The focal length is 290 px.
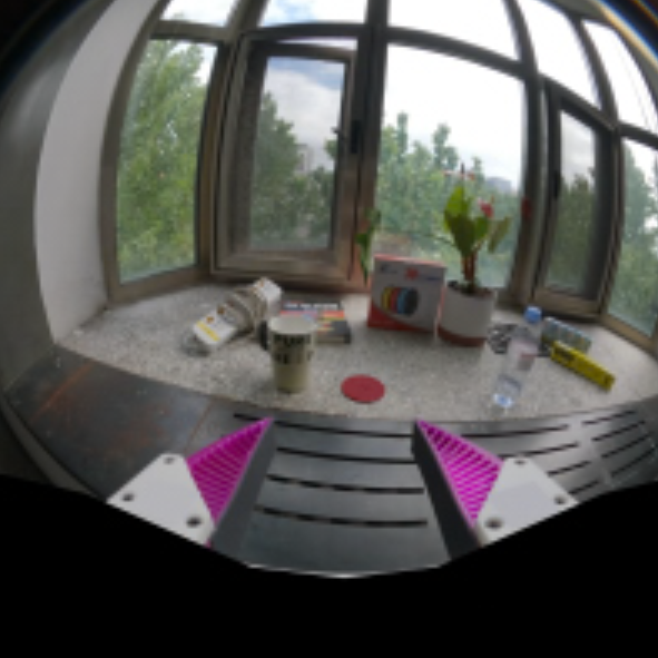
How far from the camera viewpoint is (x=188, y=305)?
92.5cm

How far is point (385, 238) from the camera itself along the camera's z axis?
1.09 m

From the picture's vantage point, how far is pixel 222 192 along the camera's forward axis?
967 mm

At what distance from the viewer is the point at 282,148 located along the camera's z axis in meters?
0.97

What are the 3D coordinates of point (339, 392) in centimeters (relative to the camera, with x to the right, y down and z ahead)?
(1.9, 12.7, 57.5)

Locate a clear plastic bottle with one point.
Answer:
[506,369]

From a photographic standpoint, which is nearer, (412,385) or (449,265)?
(412,385)

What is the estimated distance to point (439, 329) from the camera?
0.84 m

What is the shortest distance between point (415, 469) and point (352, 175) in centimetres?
89.0

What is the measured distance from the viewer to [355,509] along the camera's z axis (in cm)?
33.4

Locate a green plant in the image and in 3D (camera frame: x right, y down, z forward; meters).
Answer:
(469,282), at (0.406, -0.133, 0.772)

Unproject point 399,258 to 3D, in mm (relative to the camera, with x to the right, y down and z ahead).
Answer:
(197, -197, 792)

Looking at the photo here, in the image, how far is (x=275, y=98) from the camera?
0.87m

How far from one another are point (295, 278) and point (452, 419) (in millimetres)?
780

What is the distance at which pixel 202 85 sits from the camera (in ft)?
2.53

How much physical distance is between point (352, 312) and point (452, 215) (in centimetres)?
45.1

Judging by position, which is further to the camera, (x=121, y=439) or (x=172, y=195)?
(x=172, y=195)

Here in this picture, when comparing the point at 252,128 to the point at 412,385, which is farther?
the point at 252,128

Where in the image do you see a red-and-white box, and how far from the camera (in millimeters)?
[405,292], 811 millimeters

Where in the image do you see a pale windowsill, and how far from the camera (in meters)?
[172, 369], 0.586 meters

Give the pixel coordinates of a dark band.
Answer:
[292,352]

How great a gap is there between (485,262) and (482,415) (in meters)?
0.82
